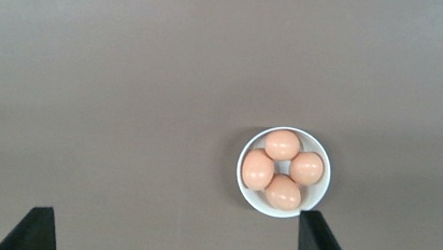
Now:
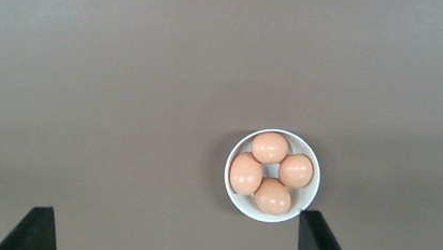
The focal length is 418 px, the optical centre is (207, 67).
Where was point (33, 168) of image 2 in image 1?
[49, 157]
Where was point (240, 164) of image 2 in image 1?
[252, 160]
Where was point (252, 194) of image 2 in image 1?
[262, 190]
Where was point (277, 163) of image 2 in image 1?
[289, 160]
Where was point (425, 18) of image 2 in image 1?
[439, 22]
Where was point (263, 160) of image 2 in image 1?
[275, 156]
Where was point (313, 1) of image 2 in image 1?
[329, 2]
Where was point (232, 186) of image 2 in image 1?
[244, 182]
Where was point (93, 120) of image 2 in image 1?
[108, 112]
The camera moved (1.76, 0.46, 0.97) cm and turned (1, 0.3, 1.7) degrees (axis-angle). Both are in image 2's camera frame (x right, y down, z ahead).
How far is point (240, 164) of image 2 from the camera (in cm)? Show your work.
In image 1: (252, 160)
Lens distortion: small
With the camera's turn undone = (252, 160) rotated by (-1, -0.3, -1.7) degrees = (253, 166)
Shift in x = 253 − 240 = 13 px
Pixels from centre = 253 − 207 = 46 px
Depth = (focal length × move right − pixels from centre × move ahead) ÷ shift = (418 × 1.76 − 46 × 0.97) ÷ 13 = (735.68 − 44.62) ÷ 13 = 691.06 ÷ 13 = 53.2 cm
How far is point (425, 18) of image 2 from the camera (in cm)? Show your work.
In image 1: (439, 22)
Lens distortion: small
With the camera's turn undone = (439, 22) rotated by (-1, -0.3, -1.7) degrees = (434, 23)
Shift in x = 434 − 425 = 9 px, too small to triangulate
Depth by eye ≈ 54.6 cm
